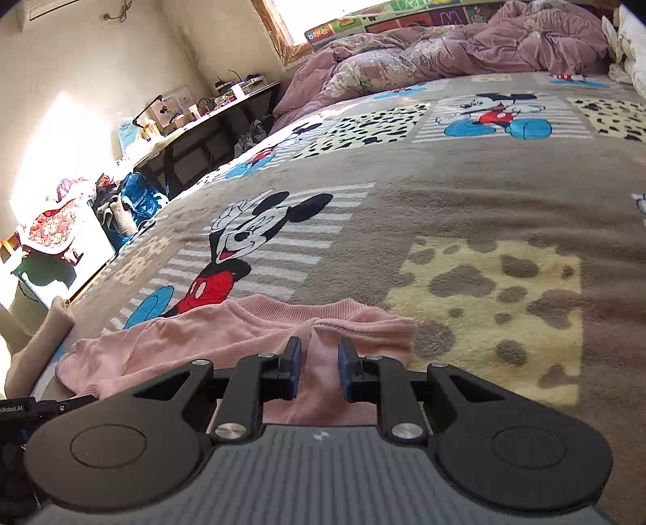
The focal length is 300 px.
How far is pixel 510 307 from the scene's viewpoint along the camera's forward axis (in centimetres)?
16.3

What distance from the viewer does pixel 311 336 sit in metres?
0.16

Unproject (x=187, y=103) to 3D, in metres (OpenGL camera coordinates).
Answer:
(-0.937, 1.207, -1.746)

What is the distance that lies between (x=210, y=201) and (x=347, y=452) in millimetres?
637

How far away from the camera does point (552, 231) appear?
7.37 inches

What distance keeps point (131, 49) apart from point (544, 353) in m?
2.43

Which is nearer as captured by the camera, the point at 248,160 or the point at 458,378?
the point at 458,378

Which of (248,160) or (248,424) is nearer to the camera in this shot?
(248,424)

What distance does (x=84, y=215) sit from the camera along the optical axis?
0.97 meters

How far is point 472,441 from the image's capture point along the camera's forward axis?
0.05m

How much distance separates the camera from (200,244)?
44.5 centimetres

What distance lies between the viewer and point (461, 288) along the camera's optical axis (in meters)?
0.19

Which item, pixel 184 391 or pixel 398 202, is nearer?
pixel 184 391

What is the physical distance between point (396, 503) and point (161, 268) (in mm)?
486

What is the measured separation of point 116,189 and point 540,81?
1.68 meters

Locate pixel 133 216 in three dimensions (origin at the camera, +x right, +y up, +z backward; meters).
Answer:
(-0.840, 0.256, -1.155)

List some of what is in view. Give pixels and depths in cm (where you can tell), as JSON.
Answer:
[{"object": "cluttered desk", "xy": [196, 114]}, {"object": "pink sweatshirt", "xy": [242, 327], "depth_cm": 23.5}, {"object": "crumpled purple duvet", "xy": [443, 48], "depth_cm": 82.7}]

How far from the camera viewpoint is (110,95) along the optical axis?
1304mm
